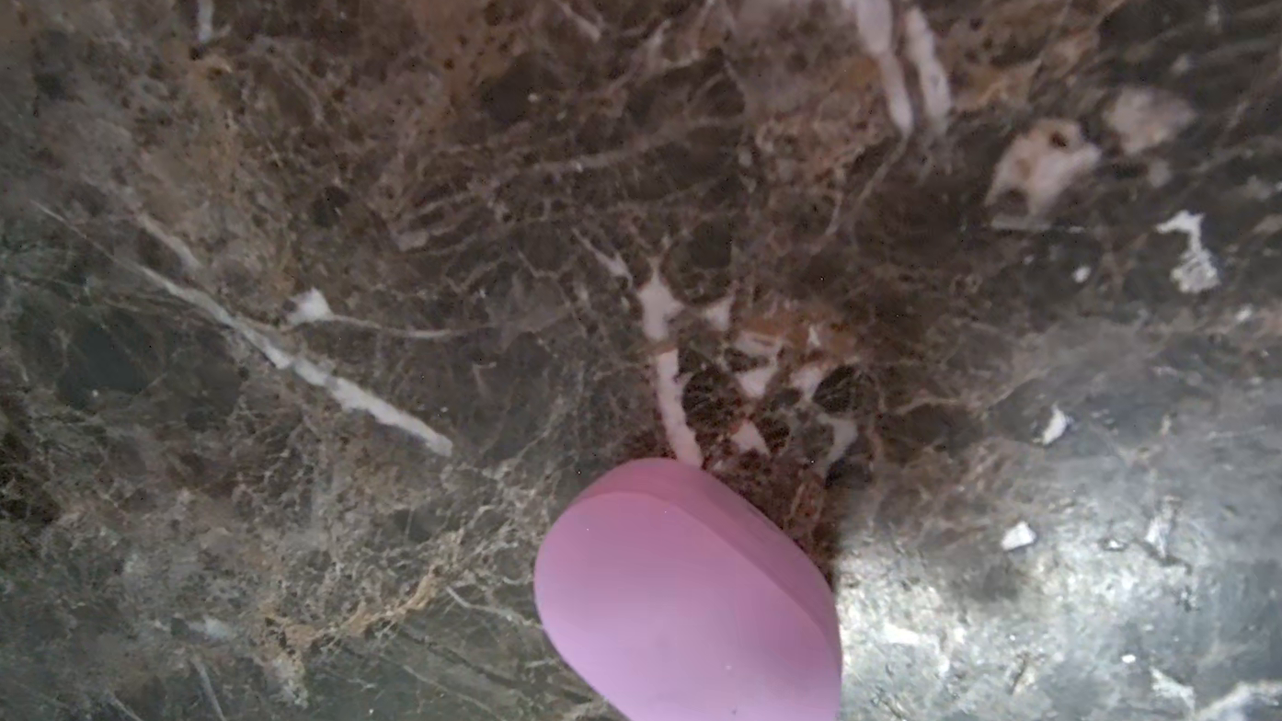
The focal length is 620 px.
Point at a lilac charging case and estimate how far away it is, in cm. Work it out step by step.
Pixel: (684, 605)
Edges: (620, 710), (778, 531)
Apparent span = √((778 − 620)² + (710 − 531)²) = 239 px
Physical span ≈ 4.4 cm
Depth = focal length × physical span / apparent span = 620 × 4.4 / 239 = 11.4 cm
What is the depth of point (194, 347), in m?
0.148
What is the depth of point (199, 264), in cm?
14.1
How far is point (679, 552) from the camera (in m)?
0.105
